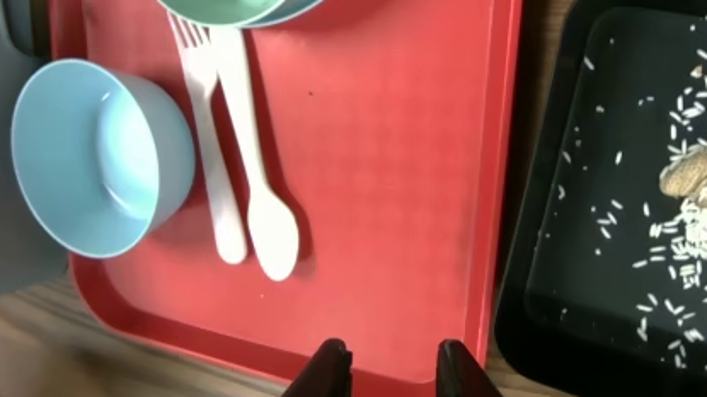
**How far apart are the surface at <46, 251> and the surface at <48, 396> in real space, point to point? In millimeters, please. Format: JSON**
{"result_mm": 140}

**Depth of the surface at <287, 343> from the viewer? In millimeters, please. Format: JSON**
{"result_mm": 364}

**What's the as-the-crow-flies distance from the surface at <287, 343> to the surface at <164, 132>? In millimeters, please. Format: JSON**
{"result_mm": 152}

